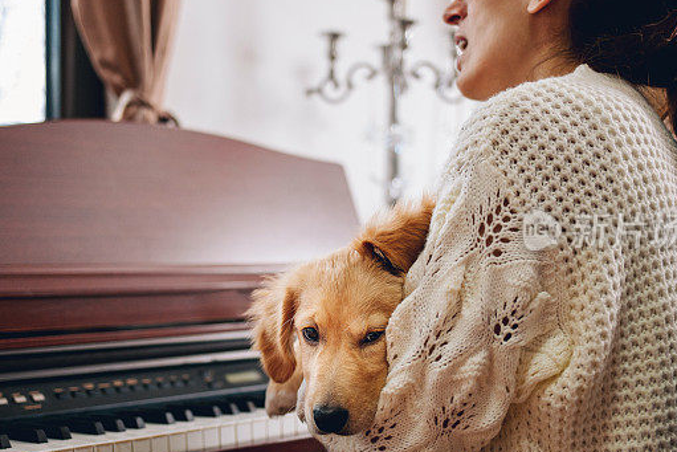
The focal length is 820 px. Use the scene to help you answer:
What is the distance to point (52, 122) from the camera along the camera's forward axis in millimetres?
1792

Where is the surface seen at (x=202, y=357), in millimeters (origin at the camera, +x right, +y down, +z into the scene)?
(-285, 274, 1686)

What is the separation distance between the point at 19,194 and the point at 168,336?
1.39ft

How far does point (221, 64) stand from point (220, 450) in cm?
186

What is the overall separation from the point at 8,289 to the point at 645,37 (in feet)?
3.70

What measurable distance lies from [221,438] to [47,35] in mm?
1696

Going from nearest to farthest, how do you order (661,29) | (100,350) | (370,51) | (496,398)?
(496,398)
(661,29)
(100,350)
(370,51)

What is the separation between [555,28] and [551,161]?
338mm

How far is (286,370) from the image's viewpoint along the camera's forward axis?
1.29m

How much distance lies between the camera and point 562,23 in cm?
127

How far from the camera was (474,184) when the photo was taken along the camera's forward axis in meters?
1.03

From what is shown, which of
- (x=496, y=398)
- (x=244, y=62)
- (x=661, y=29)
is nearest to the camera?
(x=496, y=398)

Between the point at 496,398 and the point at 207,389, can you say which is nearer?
the point at 496,398

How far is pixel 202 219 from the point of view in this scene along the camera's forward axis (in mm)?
1926

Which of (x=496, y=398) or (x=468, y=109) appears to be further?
(x=468, y=109)

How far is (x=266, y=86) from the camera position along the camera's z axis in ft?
10.4

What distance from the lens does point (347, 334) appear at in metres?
1.13

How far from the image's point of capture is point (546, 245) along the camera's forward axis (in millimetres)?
1001

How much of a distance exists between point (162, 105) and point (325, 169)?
69 centimetres

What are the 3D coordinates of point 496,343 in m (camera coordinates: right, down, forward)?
(0.19, 0.14, 1.00)

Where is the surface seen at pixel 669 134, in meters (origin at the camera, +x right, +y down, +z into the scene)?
(0.47, -0.13, 1.19)

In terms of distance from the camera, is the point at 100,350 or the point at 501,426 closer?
the point at 501,426

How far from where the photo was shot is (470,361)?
0.99m
